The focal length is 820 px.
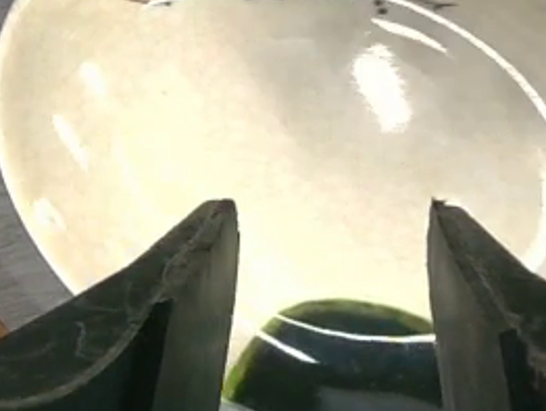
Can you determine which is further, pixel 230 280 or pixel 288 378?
pixel 288 378

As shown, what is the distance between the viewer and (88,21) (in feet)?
0.557

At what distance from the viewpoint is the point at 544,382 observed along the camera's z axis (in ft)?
0.226

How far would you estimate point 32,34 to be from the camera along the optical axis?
0.170 metres

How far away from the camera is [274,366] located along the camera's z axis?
0.226m

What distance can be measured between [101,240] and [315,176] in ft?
0.202

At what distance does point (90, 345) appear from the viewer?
0.087 m

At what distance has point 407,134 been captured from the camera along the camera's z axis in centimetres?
16.9

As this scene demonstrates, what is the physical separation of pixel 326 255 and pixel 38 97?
7.6 cm

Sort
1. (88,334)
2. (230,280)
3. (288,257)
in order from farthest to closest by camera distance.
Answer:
(288,257) → (230,280) → (88,334)

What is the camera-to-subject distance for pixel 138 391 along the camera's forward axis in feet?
0.262

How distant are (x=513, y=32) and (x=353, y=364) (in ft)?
0.351

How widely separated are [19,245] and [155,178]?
66 mm

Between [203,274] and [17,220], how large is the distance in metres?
0.143

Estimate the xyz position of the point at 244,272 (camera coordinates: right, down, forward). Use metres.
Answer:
(-0.007, 0.017, 0.216)

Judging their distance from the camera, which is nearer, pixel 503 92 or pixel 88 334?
pixel 88 334

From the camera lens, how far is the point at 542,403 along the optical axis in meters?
0.065

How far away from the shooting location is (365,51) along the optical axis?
0.520ft

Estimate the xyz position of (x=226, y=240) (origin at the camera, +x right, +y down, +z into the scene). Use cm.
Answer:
(-0.7, 0.5, 13.4)

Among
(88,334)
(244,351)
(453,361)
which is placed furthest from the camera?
(244,351)

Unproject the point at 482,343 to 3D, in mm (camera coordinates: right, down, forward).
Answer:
(23, 15, 90)

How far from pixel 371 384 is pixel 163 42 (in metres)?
0.102
